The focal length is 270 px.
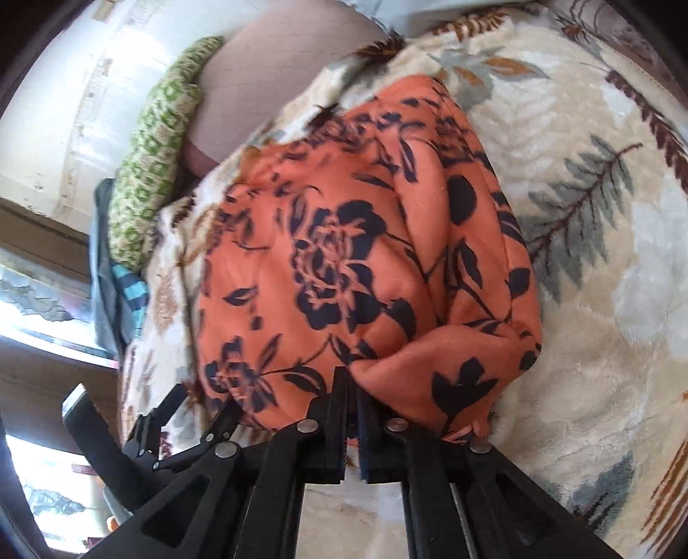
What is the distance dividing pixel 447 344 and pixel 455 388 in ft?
0.054

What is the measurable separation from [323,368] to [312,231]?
0.075 metres

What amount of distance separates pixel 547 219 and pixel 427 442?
0.466 feet

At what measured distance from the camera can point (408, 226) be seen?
113 mm

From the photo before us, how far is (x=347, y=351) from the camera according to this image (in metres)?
0.123

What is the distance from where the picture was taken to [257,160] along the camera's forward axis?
9.12 inches

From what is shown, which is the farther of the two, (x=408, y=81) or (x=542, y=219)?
(x=408, y=81)

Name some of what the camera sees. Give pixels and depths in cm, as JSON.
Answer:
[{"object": "garment", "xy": [344, 240], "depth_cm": 12.2}]

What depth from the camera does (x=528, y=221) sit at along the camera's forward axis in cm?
12.8

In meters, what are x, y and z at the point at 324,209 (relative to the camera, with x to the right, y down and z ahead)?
(-0.013, -0.050, 0.136)

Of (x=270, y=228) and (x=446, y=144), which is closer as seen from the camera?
(x=446, y=144)

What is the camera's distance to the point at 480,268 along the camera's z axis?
0.327 ft

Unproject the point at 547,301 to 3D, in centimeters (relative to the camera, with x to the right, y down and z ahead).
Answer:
(10.6, -0.1, 11.2)

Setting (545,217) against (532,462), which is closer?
(532,462)

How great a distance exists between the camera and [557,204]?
4.59 inches

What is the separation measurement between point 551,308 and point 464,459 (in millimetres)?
97

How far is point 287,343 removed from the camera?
0.484ft

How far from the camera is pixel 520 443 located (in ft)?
0.313
